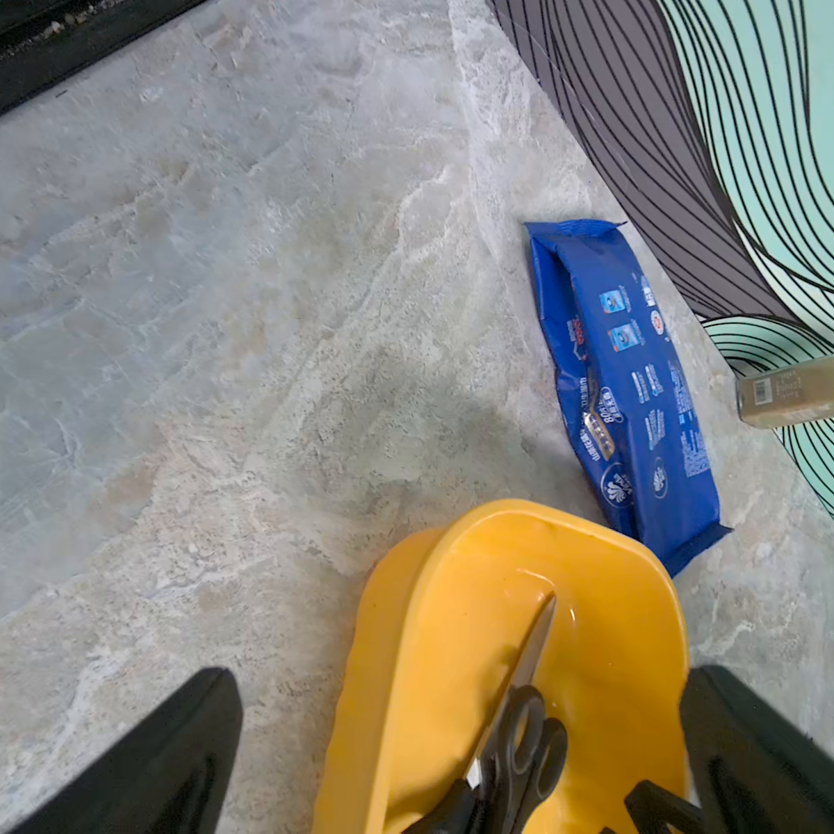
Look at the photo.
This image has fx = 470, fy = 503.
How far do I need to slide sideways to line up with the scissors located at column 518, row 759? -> Right by 2.7 centimetres
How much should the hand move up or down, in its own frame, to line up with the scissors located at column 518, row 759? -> Down by 14.3 centimetres
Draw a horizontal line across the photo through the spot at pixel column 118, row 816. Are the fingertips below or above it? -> Above
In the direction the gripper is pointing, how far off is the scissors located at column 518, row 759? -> Approximately 6.8 centimetres
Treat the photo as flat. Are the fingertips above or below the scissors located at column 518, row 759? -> Above
